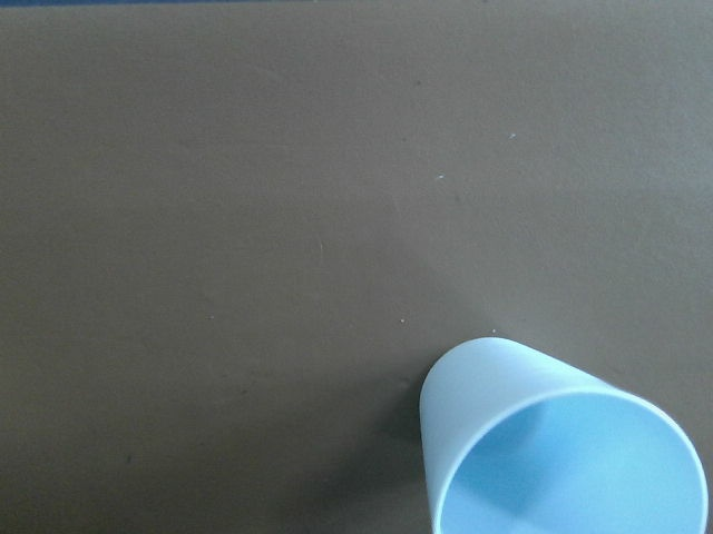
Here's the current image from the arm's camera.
Operator: Estimate the real-world distance between the spot at pixel (70,200) and the spot at pixel (153,505). Report lengths in cm.
Robot: 13.2
Operator: how far is the spot at pixel (251,160) from the spot at pixel (233,149) in real life
Report lengths in cm.
Robot: 0.8
Operator: What distance separates the spot at pixel (691,404) from the spot at pixel (269,437), in cm?
Robot: 18.6
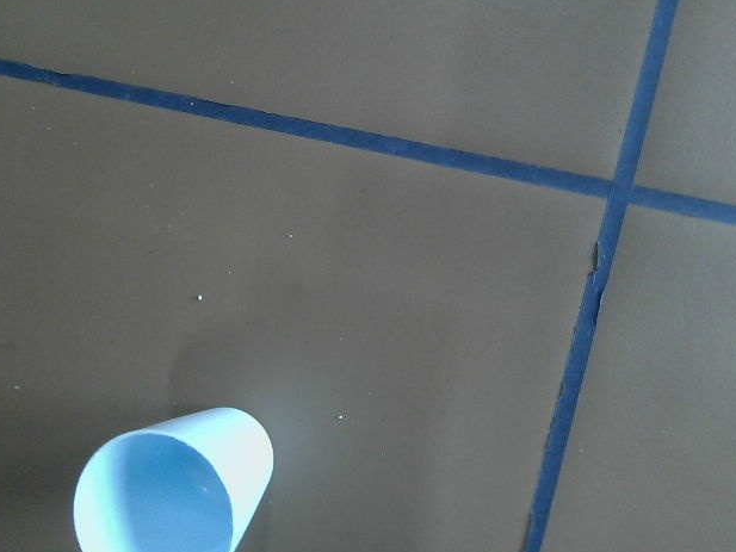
Operator: Estimate the real-world distance between the spot at pixel (464,32) and the spot at pixel (728,142). Report lengths in cm.
Robot: 14.8
Operator: how far is the spot at pixel (728,291) from the spot at pixel (96,95) in real life
Report lengths in cm.
Robot: 37.2
Operator: What distance separates the spot at pixel (583,22) from the spot at pixel (174,361), in cm?
Robot: 29.7
